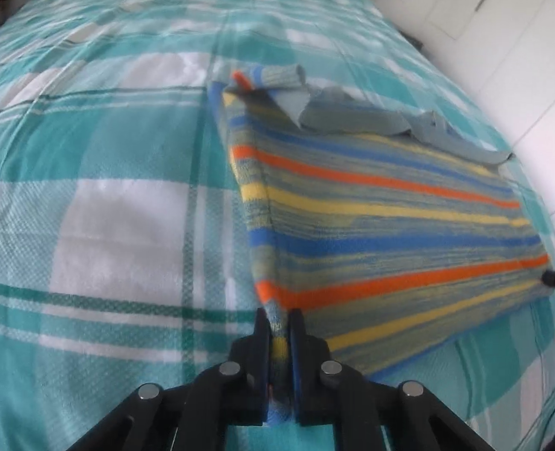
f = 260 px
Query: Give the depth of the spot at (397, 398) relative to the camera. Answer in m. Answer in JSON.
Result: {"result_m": 0.061}
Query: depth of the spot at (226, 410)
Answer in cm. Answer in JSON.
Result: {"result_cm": 6.0}
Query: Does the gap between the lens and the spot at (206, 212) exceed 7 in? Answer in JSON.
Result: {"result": false}
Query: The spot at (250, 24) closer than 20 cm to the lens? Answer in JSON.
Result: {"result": false}
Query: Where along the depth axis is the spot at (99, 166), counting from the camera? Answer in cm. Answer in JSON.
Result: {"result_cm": 13.2}
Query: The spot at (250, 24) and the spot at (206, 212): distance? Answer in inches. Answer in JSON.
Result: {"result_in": 13.8}
